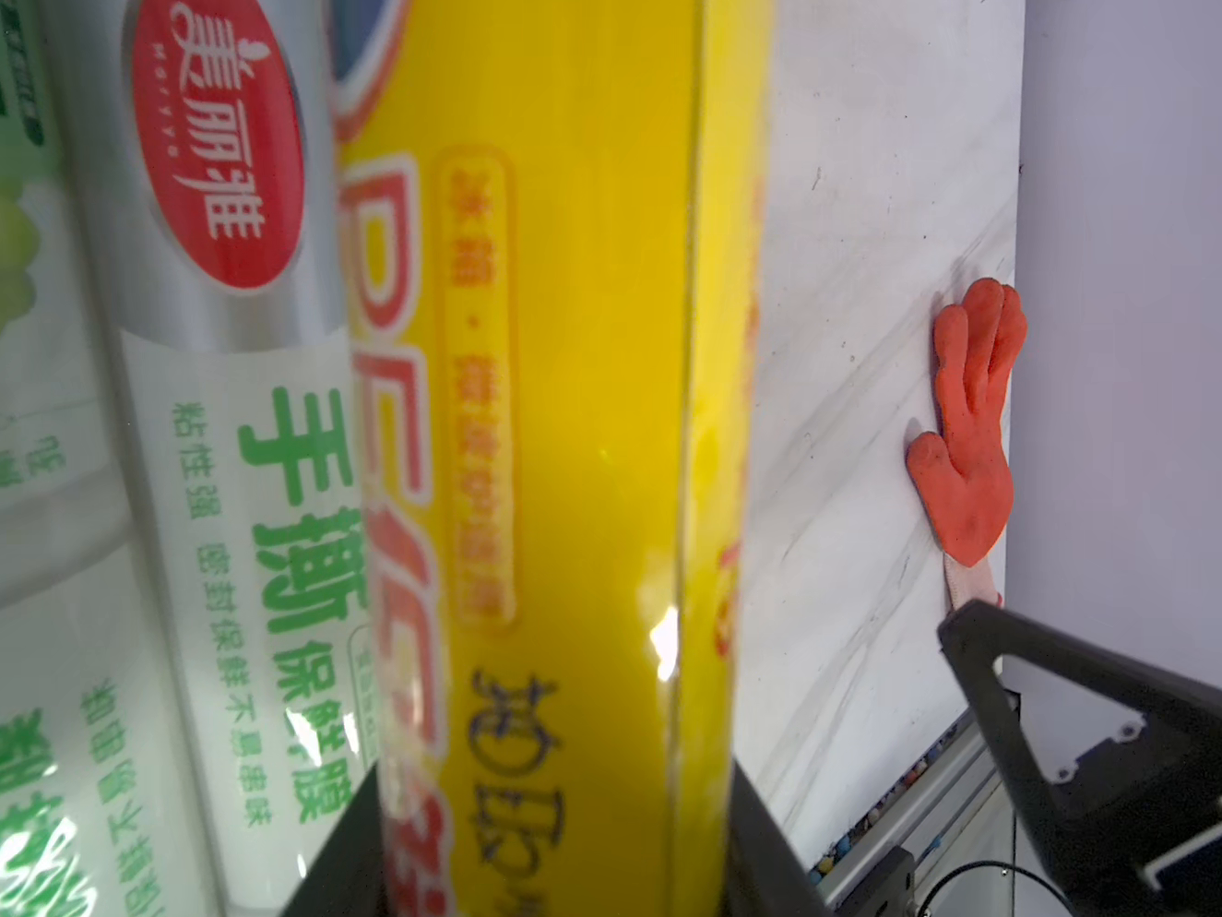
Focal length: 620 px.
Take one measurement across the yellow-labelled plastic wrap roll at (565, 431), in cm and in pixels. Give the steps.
Real size ≈ 3.6 cm
Endpoints: (365, 431), (746, 431)
Apparent size = 746 - 365 = 381 px
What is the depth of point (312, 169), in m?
0.12
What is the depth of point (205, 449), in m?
0.12
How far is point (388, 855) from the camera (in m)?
0.06
